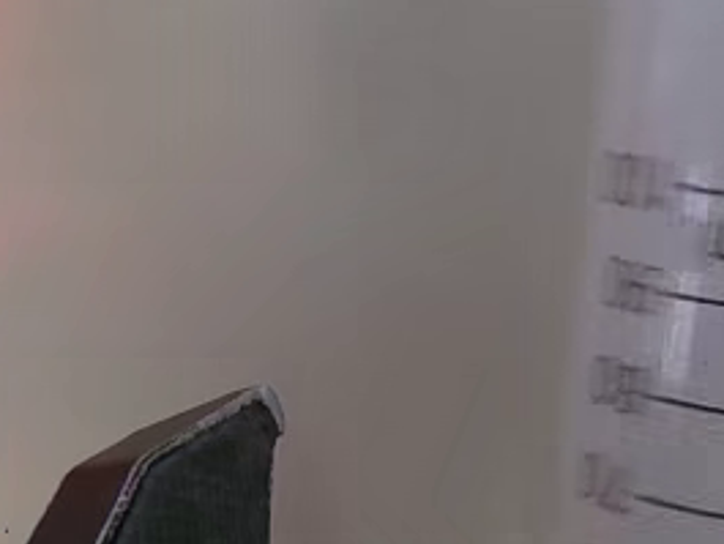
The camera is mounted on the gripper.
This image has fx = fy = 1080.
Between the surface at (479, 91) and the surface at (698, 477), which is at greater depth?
the surface at (479, 91)

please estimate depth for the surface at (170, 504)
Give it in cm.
8.3 centimeters

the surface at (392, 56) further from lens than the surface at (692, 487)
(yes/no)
yes

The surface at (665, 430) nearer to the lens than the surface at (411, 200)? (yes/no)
yes

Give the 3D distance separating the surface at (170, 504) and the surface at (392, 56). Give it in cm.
5.9 centimeters

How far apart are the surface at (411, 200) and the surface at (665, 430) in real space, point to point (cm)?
4.4 centimeters

